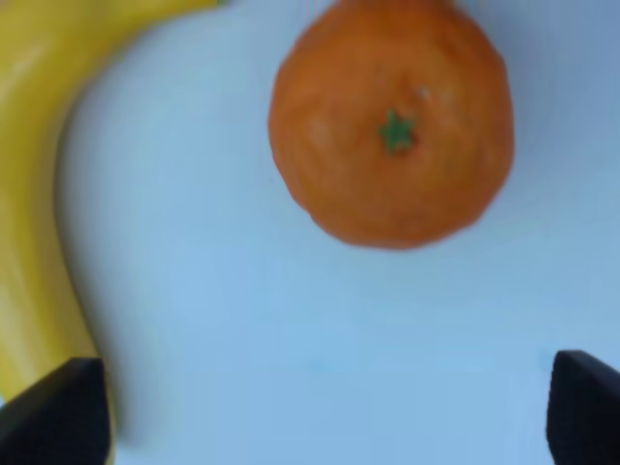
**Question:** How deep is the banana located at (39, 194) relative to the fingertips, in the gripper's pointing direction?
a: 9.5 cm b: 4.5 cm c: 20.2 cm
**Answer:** a

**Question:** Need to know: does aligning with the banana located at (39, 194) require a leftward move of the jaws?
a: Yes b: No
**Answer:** a

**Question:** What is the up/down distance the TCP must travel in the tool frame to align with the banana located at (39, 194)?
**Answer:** Up by 1.0 cm.

